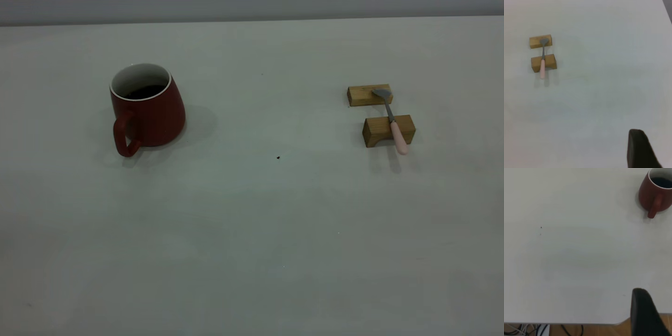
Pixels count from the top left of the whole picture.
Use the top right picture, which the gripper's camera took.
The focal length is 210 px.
<question>Estimate the camera's range to the spoon at (543, 59). (in inches)</question>
<answer>About 21.1 inches.</answer>
<question>How far away from the viewer does pixel (655, 150) sit, in inches?</question>
<answer>About 18.3 inches.</answer>
<question>Seen from the camera, which is farther off, pixel (512, 120) or pixel (636, 55)?</question>
<answer>Pixel (636, 55).</answer>
<question>Is it the case that pixel (526, 151) is closer to the camera than pixel (513, 10)? Return a boolean.</question>
<answer>True</answer>
<question>So how far away from us is pixel (587, 154) in this picture, in inches?</question>
<answer>About 18.3 inches.</answer>
<question>depth from camera for pixel (565, 59)
(in inches)</question>
<answer>About 23.4 inches.</answer>
<question>Distance, pixel (512, 120) to the spoon at (543, 59), in inches?</question>
<answer>About 6.5 inches.</answer>
